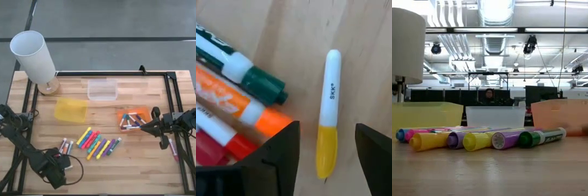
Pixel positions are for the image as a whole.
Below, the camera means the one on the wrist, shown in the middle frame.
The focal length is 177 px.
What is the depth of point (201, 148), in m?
0.112
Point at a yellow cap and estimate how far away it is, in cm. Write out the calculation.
Location: (326, 150)
Opposite edges: (325, 177), (328, 126)
Span in the image = sqrt((328 - 325)**2 + (177 - 126)**2) = 51 px
Actual span ~ 3.8 cm
Distance = focal length * actual span / span in the image = 177 * 3.8 / 51 = 13.2 cm
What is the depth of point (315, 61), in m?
0.128
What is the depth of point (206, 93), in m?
0.109
